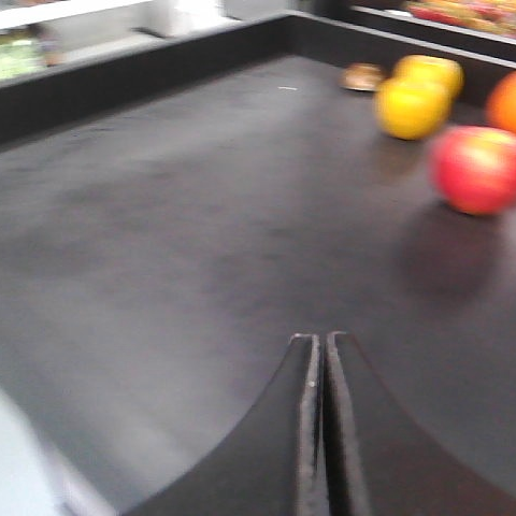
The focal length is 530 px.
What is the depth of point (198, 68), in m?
0.873
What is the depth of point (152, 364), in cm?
39.5
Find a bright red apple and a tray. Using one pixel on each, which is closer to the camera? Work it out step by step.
Bright red apple: pixel (484, 167), depth ≈ 52.4 cm
Tray: pixel (192, 203), depth ≈ 58.2 cm
Compare the depths: 52.4 < 58.2
Closer: bright red apple
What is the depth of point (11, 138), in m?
0.688
